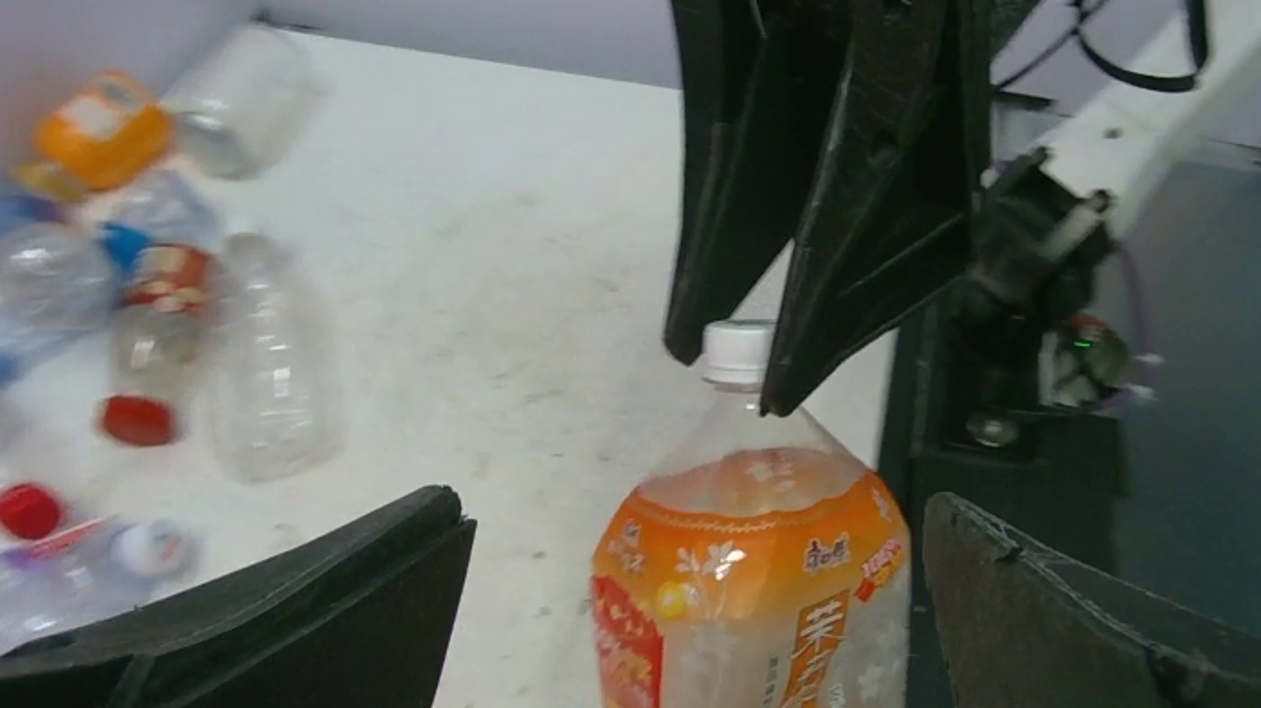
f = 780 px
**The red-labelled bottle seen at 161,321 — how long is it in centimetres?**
~14.5 cm

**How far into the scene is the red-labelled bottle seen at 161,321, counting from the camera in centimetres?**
~52.1 cm

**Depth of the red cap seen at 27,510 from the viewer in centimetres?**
~45.1 cm

